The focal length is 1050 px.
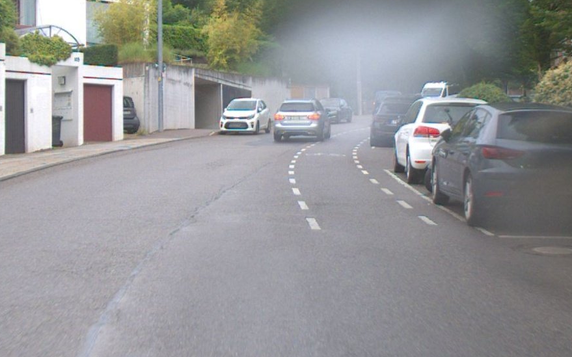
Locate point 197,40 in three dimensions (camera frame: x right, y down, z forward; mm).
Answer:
(-5791, -8556, 67990)

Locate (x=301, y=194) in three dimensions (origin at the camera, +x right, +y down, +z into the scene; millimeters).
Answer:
(232, 223, 16134)

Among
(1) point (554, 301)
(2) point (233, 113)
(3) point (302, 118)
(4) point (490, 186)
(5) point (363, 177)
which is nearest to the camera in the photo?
(1) point (554, 301)

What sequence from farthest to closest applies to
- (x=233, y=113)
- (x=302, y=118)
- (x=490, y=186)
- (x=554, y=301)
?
1. (x=233, y=113)
2. (x=302, y=118)
3. (x=490, y=186)
4. (x=554, y=301)

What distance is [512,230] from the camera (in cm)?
1225

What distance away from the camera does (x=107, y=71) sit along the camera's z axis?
39.2 metres

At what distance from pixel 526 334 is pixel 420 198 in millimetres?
9031

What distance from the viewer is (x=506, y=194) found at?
1208cm

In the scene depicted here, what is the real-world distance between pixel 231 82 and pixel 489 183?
44.7m

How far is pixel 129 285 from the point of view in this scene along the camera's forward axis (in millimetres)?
8489

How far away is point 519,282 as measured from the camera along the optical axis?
902 cm

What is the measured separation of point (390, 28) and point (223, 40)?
2272cm

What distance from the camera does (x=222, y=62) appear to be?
62.9 m

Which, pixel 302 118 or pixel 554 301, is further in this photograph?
pixel 302 118

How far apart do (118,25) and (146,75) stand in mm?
4848

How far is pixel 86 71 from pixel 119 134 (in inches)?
110

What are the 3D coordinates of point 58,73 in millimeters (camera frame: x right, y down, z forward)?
(-7646, -3363, 35000)

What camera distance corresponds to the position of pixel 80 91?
113 ft

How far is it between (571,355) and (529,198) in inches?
223

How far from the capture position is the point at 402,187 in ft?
58.5

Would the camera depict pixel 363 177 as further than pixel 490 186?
Yes

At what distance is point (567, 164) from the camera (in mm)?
11990
